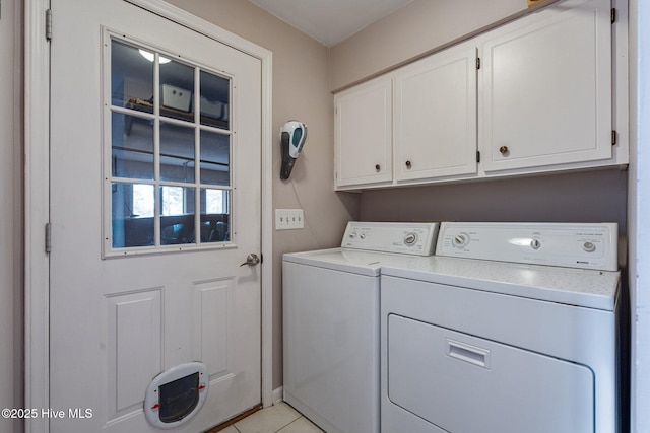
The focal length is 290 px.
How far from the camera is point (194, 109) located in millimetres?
1479

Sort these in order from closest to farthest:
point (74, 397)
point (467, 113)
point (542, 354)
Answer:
1. point (542, 354)
2. point (74, 397)
3. point (467, 113)

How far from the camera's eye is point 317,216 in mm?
2020

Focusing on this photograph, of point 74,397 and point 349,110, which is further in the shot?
point 349,110

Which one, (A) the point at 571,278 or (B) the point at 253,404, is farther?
(B) the point at 253,404

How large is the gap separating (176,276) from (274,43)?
4.86ft

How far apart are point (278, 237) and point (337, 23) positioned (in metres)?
1.43

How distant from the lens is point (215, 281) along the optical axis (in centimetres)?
156

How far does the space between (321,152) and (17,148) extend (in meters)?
1.49

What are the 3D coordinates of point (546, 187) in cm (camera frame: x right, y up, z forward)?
(114, 15, 150)

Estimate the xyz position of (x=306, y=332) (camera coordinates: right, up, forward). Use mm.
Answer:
(-107, -659, 1648)

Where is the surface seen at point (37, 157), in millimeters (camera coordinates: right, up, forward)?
(-1069, 219, 1076)

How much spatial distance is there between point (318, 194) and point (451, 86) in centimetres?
102

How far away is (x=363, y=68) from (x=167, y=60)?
115cm

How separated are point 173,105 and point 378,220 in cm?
151

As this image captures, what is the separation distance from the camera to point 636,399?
1.34 feet

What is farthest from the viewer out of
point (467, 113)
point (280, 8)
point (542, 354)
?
point (280, 8)

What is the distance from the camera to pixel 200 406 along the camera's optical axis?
1486 mm

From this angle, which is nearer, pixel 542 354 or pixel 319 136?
pixel 542 354

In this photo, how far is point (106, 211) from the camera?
123cm

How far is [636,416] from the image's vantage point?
1.33 feet

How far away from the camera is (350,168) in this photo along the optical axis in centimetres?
201

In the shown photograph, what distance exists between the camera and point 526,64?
1297 millimetres
